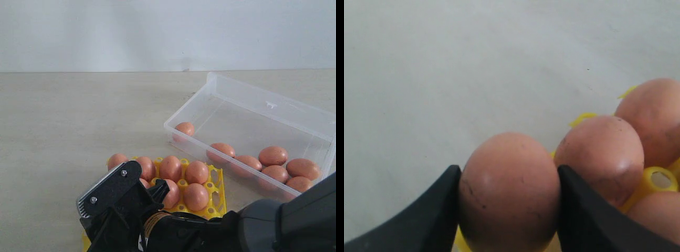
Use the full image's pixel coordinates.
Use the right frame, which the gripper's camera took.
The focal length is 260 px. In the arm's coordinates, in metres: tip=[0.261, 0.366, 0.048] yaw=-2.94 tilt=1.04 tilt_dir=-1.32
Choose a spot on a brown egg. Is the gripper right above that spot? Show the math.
Brown egg: pixel (509, 196)
Going straight down, the gripper lands at: (510, 184)
Gap right in the picture ~ 0.001 m
Gap up in the picture ~ -0.018 m
Picture right, in the arm's axes = (cos(yaw), sin(yaw)) = (cos(-2.94), sin(-2.94)) = (-0.980, -0.200)
Picture up, in the arm's axes = (-sin(yaw), cos(yaw)) = (0.200, -0.980)
Move = gap right * picture right + gap up * picture up = 0.001 * (-0.980, -0.200) + (-0.018) * (0.200, -0.980) = (-0.005, 0.017) m
Goal = tip + move = (0.261, 0.366) + (-0.005, 0.017) = (0.256, 0.383) m
Distance to move = sqrt((-0.005)**2 + 0.017**2) = 0.018 m
Lined up (within 0.02 m)? 0.018 < 0.02, so yes
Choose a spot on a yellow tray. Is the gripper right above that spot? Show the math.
Yellow tray: pixel (648, 184)
Going straight down, the gripper lands at: (510, 184)
Gap right in the picture ~ 0.065 m
Gap up in the picture ~ 0.001 m
Picture right, in the arm's axes = (cos(yaw), sin(yaw)) = (cos(-2.94), sin(-2.94)) = (-0.980, -0.200)
Picture up, in the arm's axes = (-sin(yaw), cos(yaw)) = (0.200, -0.980)
Move = gap right * picture right + gap up * picture up = 0.065 * (-0.980, -0.200) + 0.001 * (0.200, -0.980) = (-0.064, -0.014) m
Goal = tip + move = (0.261, 0.366) + (-0.064, -0.014) = (0.197, 0.352) m
Distance to move = sqrt((-0.064)**2 + (-0.014)**2) = 0.066 m
Lined up (within 0.02 m)? 0.066 >= 0.02, so no
